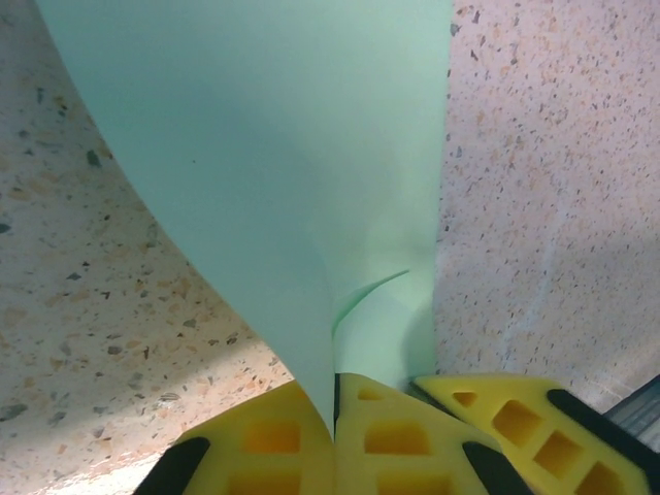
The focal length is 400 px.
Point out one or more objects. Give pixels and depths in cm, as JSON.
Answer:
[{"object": "paper", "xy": [267, 155], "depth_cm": 9.4}]

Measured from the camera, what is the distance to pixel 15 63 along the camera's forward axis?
0.209 ft

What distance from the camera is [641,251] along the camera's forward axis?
26.4 centimetres

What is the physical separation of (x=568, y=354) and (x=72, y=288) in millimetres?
264

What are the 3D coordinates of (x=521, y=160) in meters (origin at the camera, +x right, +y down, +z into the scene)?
(0.073, -0.033, 0.152)

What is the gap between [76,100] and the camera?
70 millimetres

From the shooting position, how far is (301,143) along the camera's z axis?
98 mm

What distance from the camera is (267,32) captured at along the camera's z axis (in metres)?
0.085

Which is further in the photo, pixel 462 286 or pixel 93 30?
pixel 462 286

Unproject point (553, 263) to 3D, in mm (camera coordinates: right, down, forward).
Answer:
(109, 8, 194)

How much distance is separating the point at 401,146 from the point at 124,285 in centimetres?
8.0

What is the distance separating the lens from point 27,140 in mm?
67

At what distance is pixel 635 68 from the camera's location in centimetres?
18.1

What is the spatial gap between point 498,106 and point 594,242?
0.413 feet

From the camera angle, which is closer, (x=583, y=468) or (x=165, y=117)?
(x=165, y=117)

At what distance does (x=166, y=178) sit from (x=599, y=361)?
0.319 m

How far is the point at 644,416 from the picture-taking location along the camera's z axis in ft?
1.422

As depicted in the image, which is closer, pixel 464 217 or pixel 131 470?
pixel 131 470
